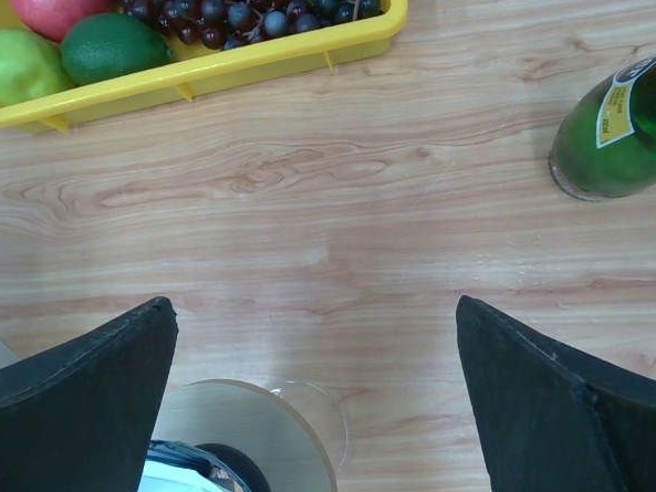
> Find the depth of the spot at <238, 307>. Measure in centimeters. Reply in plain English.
Around 38.9 centimetres.
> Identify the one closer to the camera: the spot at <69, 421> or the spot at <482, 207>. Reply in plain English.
The spot at <69, 421>.
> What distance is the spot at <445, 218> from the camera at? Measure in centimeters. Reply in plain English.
The camera is 36.8 centimetres from the spot at <445, 218>.
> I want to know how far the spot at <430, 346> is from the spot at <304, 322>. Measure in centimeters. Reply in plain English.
approx 9.9 centimetres
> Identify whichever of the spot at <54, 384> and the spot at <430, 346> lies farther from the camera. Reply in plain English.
The more distant is the spot at <430, 346>.
